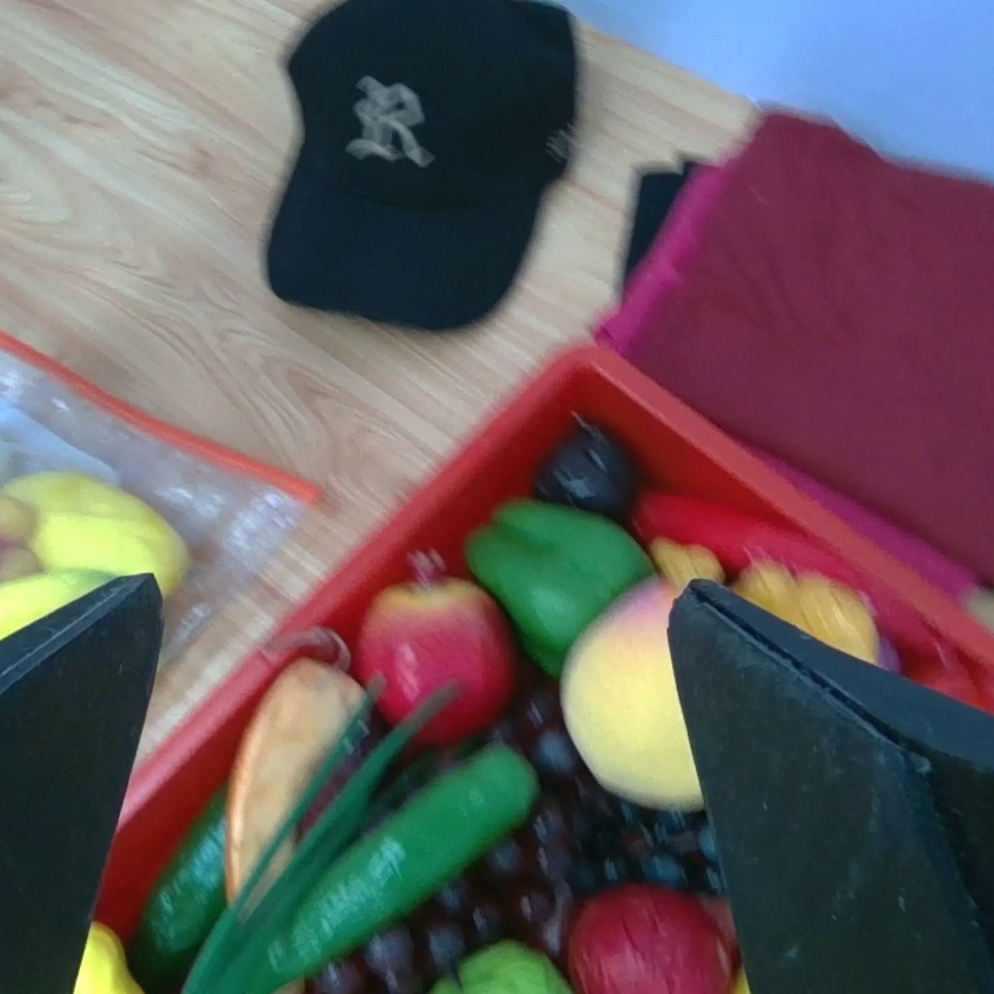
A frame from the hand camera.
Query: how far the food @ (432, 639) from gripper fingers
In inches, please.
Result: about 9.8 in
